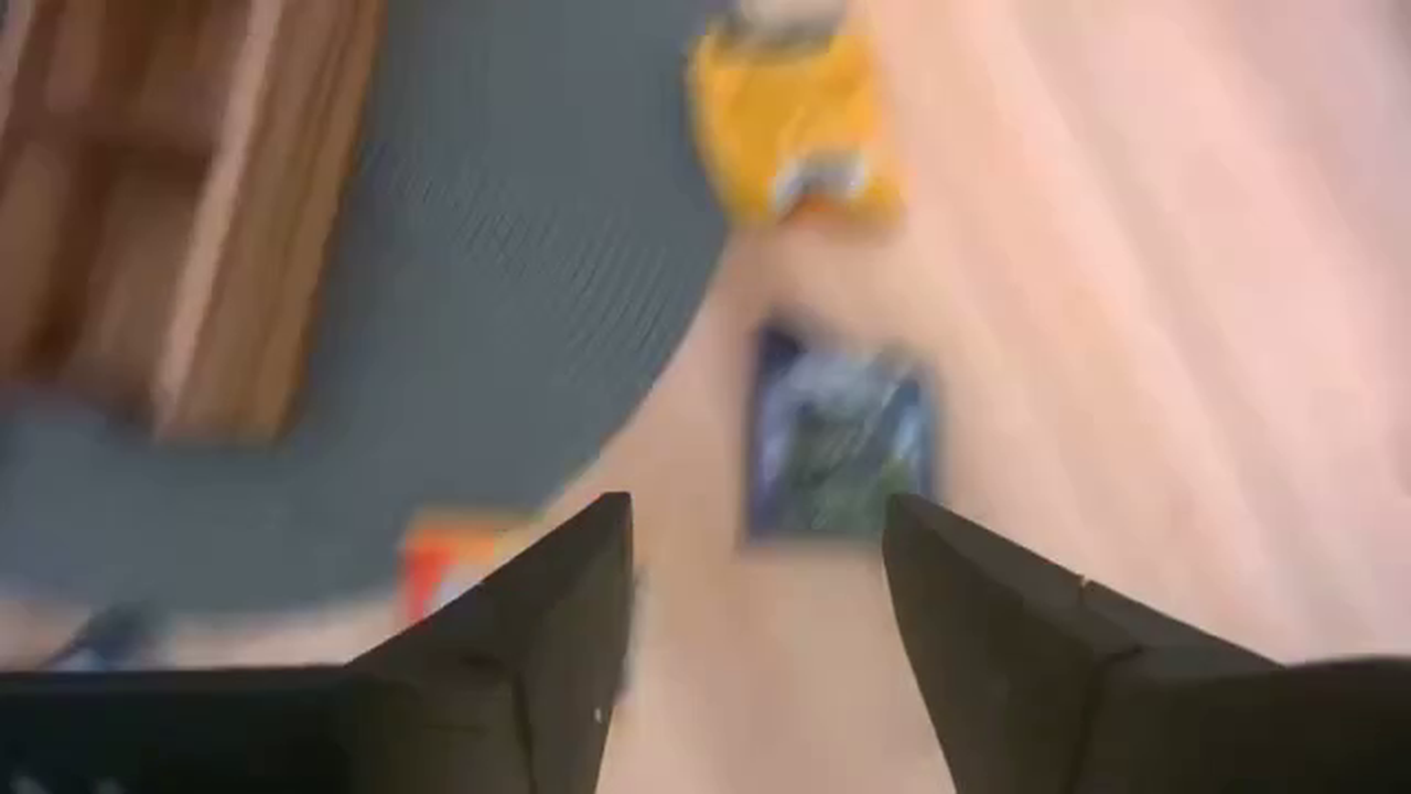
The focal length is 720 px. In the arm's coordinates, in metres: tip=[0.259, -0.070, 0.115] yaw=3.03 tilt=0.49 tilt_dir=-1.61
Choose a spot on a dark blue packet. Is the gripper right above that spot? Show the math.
Dark blue packet: at (834, 433)
Going straight down, the gripper lands at: (746, 507)
Error right in the picture ≈ 0.029 m
Error up in the picture ≈ 0.024 m
Picture right, in the arm's axes = (cos(yaw), sin(yaw)) = (cos(3.03), sin(3.03)) = (-0.994, 0.111)
Picture up, in the arm's axes = (-sin(yaw), cos(yaw)) = (-0.111, -0.994)
Move = error right × picture right + error up × picture up = 0.029 × (-0.994, 0.111) + 0.024 × (-0.111, -0.994) = (-0.031, -0.021) m
Goal = tip + move = (0.259, -0.070) + (-0.031, -0.021) = (0.228, -0.091) m
Length of the move = √((-0.031)² + (-0.021)²) = 0.037 m
Lined up (within 0.02 m)? 0.037 ≥ 0.02, so no
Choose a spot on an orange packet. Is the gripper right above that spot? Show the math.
Orange packet: at (788, 104)
Going straight down, the gripper lands at: (746, 507)
Error right in the picture ≈ 0.014 m
Error up in the picture ≈ 0.133 m
Picture right, in the arm's axes = (cos(yaw), sin(yaw)) = (cos(3.03), sin(3.03)) = (-0.994, 0.111)
Picture up, in the arm's axes = (-sin(yaw), cos(yaw)) = (-0.111, -0.994)
Move = error right × picture right + error up × picture up = 0.014 × (-0.994, 0.111) + 0.133 × (-0.111, -0.994) = (-0.029, -0.131) m
Goal = tip + move = (0.259, -0.070) + (-0.029, -0.131) = (0.230, -0.201) m
Length of the move = √((-0.029)² + (-0.131)²) = 0.134 m
Lined up (within 0.02 m)? 0.134 ≥ 0.02, so no
